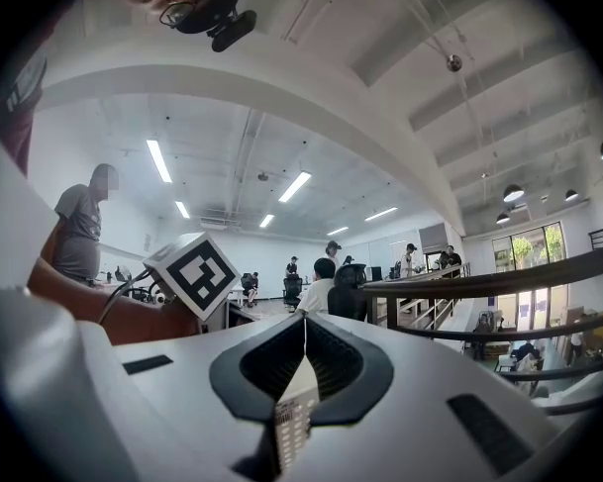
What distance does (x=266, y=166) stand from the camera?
11.138 feet

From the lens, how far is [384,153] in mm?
1198

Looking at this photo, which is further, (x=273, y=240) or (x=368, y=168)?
(x=273, y=240)

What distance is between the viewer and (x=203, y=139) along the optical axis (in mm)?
2190

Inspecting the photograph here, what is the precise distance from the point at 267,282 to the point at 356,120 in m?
5.58

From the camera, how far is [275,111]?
0.83m

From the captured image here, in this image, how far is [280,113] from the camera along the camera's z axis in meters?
0.85

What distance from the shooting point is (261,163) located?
3.27 meters

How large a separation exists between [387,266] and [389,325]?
4.84m

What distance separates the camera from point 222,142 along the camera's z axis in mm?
2344

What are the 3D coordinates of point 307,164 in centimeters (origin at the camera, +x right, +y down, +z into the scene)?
(13.9, -184.4, 339.0)

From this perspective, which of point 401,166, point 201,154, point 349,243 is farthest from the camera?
point 349,243

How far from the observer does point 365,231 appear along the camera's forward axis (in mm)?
5676

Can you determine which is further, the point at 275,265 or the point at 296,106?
the point at 275,265

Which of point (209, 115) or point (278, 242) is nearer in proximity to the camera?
point (209, 115)

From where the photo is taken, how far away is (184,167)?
277.2 centimetres

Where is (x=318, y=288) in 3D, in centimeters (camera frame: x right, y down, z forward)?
(13.8, 39.3, 120.0)

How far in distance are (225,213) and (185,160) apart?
2720mm

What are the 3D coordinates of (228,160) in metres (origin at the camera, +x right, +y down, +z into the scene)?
(-1.594, -1.737, 2.851)

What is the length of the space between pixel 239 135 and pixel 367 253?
5.39 meters

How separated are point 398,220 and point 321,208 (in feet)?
9.43

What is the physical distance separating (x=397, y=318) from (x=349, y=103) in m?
1.69

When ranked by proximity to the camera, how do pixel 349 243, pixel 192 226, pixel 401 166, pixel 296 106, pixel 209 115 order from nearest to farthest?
pixel 296 106, pixel 401 166, pixel 209 115, pixel 192 226, pixel 349 243
